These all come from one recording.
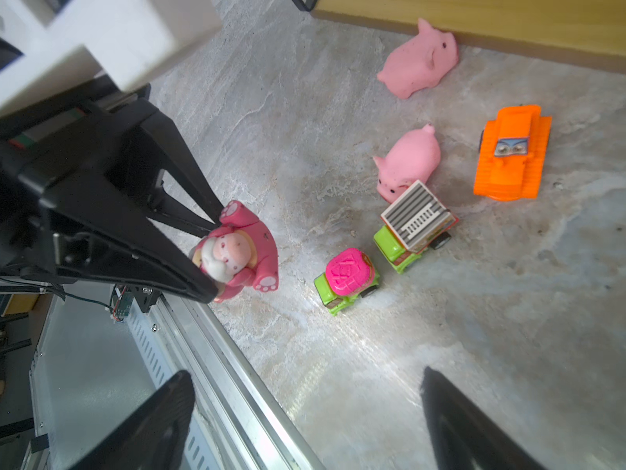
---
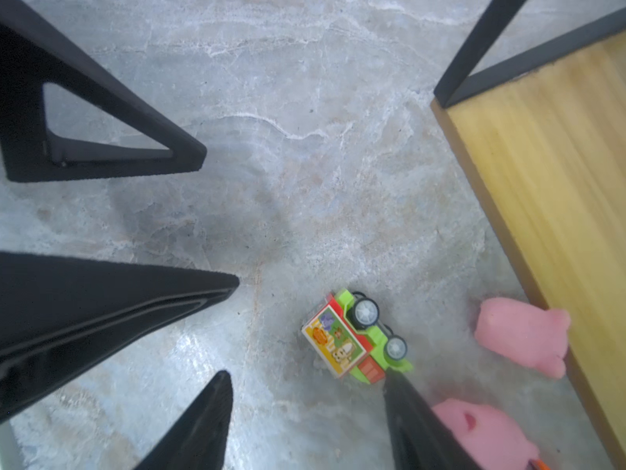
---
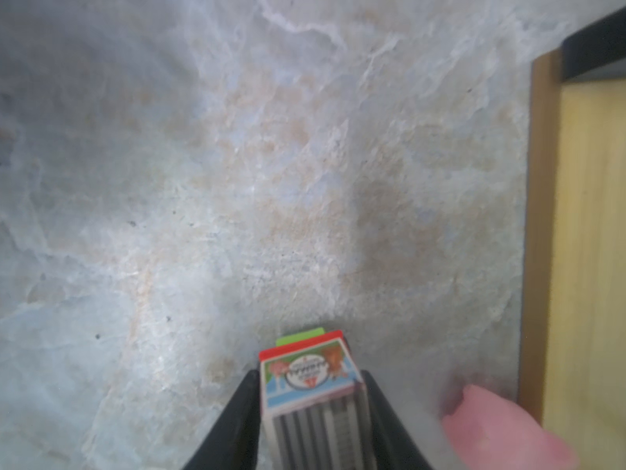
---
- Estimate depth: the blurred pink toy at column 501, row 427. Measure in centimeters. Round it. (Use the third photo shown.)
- 10 centimetres.
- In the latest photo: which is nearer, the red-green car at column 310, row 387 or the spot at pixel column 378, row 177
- The red-green car at column 310, row 387.
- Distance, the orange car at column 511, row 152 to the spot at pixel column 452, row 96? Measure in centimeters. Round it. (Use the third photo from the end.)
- 7 centimetres.
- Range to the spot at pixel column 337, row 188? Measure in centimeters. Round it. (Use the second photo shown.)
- 17 centimetres.
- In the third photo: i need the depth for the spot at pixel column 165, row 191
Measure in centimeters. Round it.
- 8 centimetres.
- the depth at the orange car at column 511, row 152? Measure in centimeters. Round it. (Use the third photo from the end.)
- 14 centimetres.
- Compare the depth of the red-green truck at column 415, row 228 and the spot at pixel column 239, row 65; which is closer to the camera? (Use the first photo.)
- The red-green truck at column 415, row 228.
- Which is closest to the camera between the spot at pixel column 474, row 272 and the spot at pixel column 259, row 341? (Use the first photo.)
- The spot at pixel column 474, row 272.
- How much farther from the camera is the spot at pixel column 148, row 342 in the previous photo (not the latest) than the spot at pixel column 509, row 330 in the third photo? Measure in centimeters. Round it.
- 3 centimetres.
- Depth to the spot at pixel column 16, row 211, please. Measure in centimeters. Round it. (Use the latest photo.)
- 8 centimetres.
